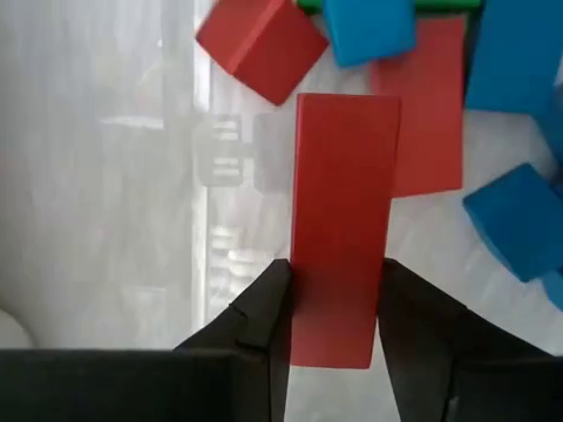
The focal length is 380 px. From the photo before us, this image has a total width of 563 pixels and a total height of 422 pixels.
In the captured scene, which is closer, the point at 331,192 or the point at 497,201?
the point at 331,192

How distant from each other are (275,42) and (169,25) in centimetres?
4.3

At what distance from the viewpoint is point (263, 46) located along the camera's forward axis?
12.9cm

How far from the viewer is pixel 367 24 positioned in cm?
11.2

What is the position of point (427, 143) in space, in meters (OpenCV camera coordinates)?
(0.053, -0.024, 0.136)

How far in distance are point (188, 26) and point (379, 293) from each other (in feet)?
0.383

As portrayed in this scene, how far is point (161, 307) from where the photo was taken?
0.604ft

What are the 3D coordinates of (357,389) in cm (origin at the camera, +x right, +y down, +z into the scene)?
(3.9, 9.3, 19.4)

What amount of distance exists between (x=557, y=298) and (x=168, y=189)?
173mm

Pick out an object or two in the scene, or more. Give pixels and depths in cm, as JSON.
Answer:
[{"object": "long red bar", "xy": [343, 223], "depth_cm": 9.4}, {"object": "red cube", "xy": [260, 43], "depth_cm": 12.8}]

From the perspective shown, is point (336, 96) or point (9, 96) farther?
point (9, 96)

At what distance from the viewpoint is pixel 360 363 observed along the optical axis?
103 millimetres

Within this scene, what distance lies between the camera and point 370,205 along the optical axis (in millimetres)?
92

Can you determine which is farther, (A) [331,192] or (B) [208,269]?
(B) [208,269]

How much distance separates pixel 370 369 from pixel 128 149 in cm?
15.5

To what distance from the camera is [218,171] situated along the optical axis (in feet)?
0.523

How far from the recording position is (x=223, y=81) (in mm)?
147

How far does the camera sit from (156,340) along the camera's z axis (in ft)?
0.627
